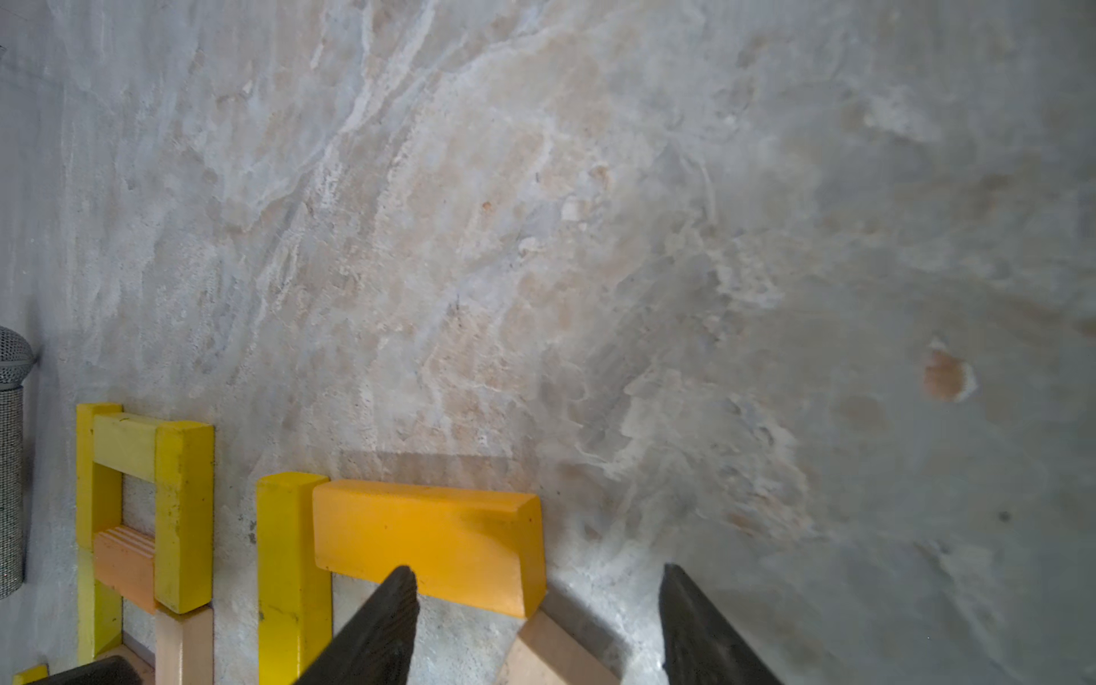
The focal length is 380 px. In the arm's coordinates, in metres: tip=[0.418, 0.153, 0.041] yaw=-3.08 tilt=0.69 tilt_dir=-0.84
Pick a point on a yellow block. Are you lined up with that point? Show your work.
Yellow block: pixel (466, 538)
Where the gripper would land if it went straight down: (573, 543)
Gap right in the picture ≈ -0.027 m
Gap up in the picture ≈ 0.003 m
Picture right, in the arm's axes = (cos(yaw), sin(yaw)) = (cos(-3.08), sin(-3.08)) = (-0.998, -0.062)
Picture up, in the arm's axes = (-sin(yaw), cos(yaw)) = (0.062, -0.998)
Move = gap right · picture right + gap up · picture up = -0.027 · (-0.998, -0.062) + 0.003 · (0.062, -0.998) = (0.027, -0.001) m
Goal = tip + move = (0.418, 0.153) + (0.027, -0.001) = (0.445, 0.152) m
Distance to move = √(0.027² + (-0.001)²) = 0.027 m
Lined up (within 0.02 m)? 0.027 ≥ 0.02, so no
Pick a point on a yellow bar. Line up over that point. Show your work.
Yellow bar: pixel (184, 438)
Where the gripper would land if it went straight down: (573, 543)
Gap right in the picture ≈ -0.208 m
Gap up in the picture ≈ 0.019 m
Picture right, in the arm's axes = (cos(yaw), sin(yaw)) = (cos(-3.08), sin(-3.08)) = (-0.998, -0.062)
Picture up, in the arm's axes = (-sin(yaw), cos(yaw)) = (0.062, -0.998)
Move = gap right · picture right + gap up · picture up = -0.208 · (-0.998, -0.062) + 0.019 · (0.062, -0.998) = (0.209, -0.006) m
Goal = tip + move = (0.418, 0.153) + (0.209, -0.006) = (0.627, 0.147) m
Distance to move = √(0.209² + (-0.006)²) = 0.209 m
Lined up already (within 0.02 m)? 0.209 ≥ 0.02, so no
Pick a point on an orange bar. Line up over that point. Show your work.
Orange bar: pixel (123, 548)
Where the gripper would land if it went straight down: (573, 543)
Gap right in the picture ≈ -0.288 m
Gap up in the picture ≈ -0.048 m
Picture right, in the arm's axes = (cos(yaw), sin(yaw)) = (cos(-3.08), sin(-3.08)) = (-0.998, -0.062)
Picture up, in the arm's axes = (-sin(yaw), cos(yaw)) = (0.062, -0.998)
Move = gap right · picture right + gap up · picture up = -0.288 · (-0.998, -0.062) + (-0.048) · (0.062, -0.998) = (0.284, 0.066) m
Goal = tip + move = (0.418, 0.153) + (0.284, 0.066) = (0.702, 0.219) m
Distance to move = √(0.284² + 0.066²) = 0.292 m
Lined up already (within 0.02 m)? 0.292 ≥ 0.02, so no
